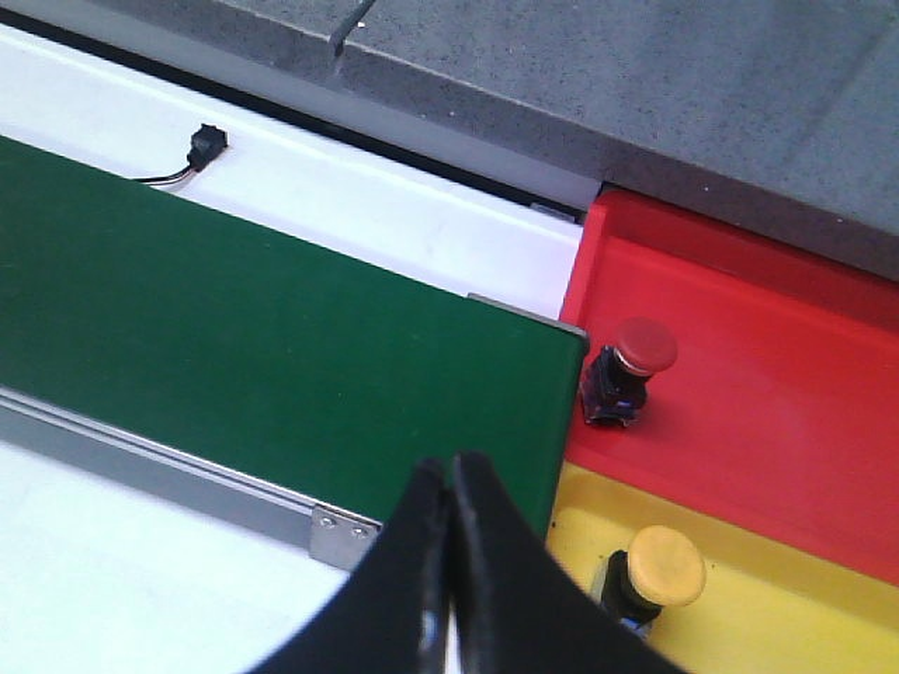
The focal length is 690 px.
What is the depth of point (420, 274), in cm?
51.0
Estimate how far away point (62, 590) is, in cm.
34.8
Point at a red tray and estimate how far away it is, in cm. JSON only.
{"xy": [766, 431], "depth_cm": 48.0}
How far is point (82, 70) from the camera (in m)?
0.574
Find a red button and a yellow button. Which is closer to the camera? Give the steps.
Red button: pixel (644, 343), depth ≈ 40.5 cm
Yellow button: pixel (666, 567), depth ≈ 32.9 cm
Compare the depths: 32.9 < 40.5
Answer: yellow button
